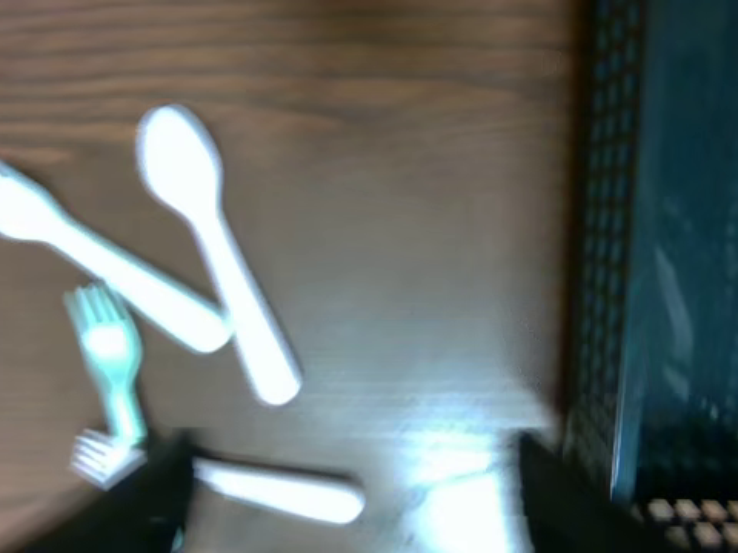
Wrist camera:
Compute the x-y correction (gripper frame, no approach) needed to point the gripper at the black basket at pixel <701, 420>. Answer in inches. Move the gripper 7.0 in right and 4.0 in down.
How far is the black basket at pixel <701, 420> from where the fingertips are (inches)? Close to 9.4 in.
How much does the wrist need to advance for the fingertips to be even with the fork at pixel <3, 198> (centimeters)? Roughly 17.3 cm ahead of the tips.
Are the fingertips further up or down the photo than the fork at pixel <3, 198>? In the photo, the fingertips appear further down.
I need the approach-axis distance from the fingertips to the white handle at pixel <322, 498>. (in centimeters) Around 12.0 cm forward.
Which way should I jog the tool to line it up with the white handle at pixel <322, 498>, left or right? The answer is left.
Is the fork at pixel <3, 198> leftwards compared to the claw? yep
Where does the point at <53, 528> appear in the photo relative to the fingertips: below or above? The point at <53, 528> appears below the fingertips in the photo.
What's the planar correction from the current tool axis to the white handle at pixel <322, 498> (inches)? Move 0.5 in left and 6.1 in down.
